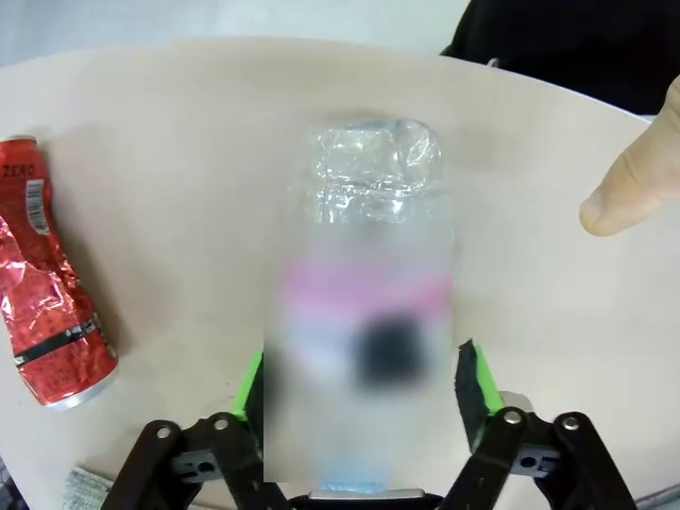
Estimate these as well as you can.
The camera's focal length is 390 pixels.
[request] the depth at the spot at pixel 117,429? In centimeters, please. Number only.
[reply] 19.2
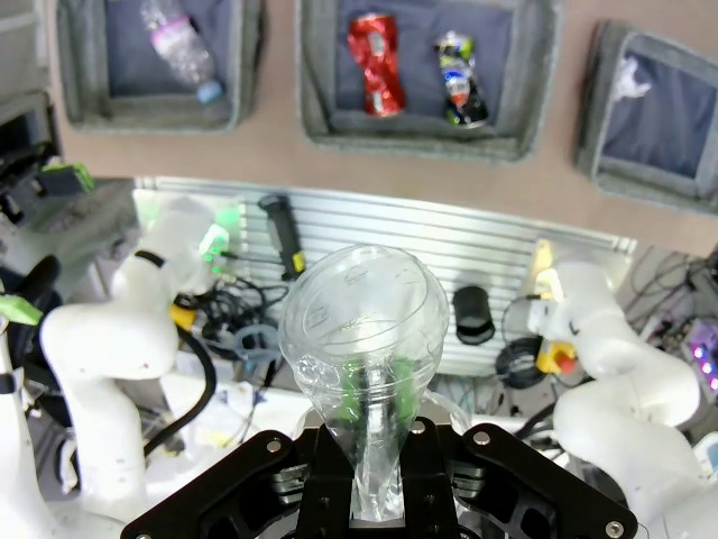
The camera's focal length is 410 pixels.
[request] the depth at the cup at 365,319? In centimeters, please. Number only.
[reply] 11.1
